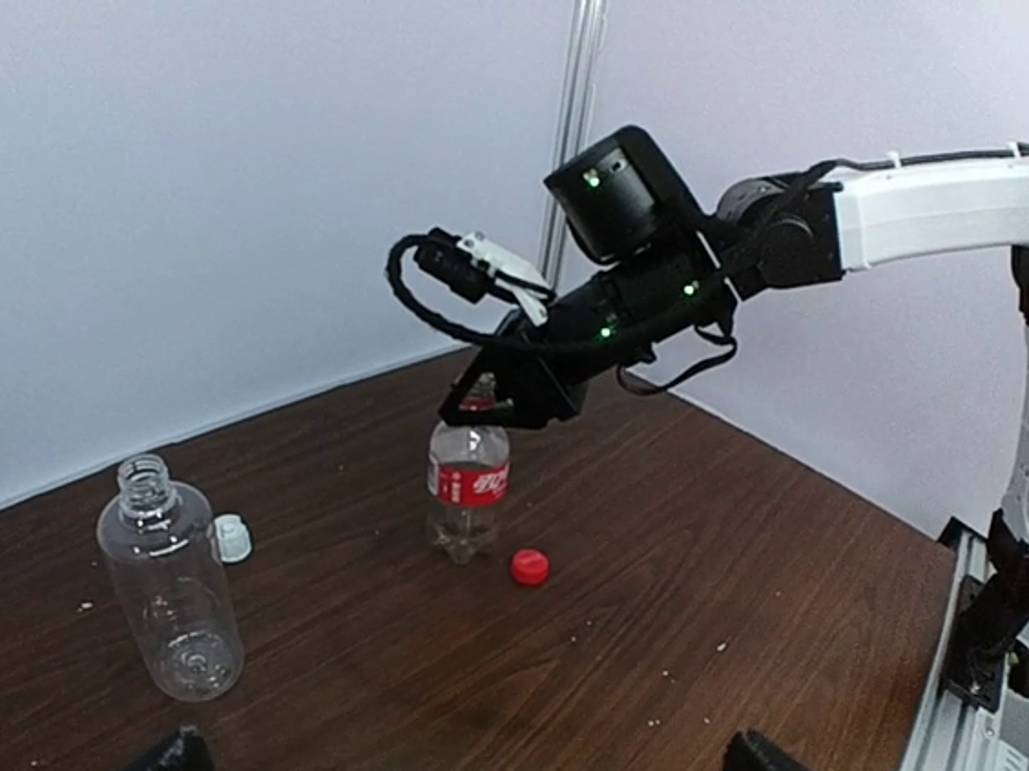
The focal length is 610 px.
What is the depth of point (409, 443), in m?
0.644
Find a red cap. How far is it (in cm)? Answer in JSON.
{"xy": [531, 565], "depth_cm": 49.3}
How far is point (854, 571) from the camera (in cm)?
53.3
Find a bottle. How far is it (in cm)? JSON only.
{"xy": [155, 529], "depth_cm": 29.3}
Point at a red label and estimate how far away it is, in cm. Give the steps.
Position in the image: (467, 487)
Edge pixels: (429, 485), (508, 483)
Apparent size = √((508 - 429)² + (485 - 483)²) = 79 px
True size ≈ 5.9 cm
Depth = focal length × true size / apparent size = 610 × 5.9 / 79 = 45.6 cm
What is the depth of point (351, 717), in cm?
37.2
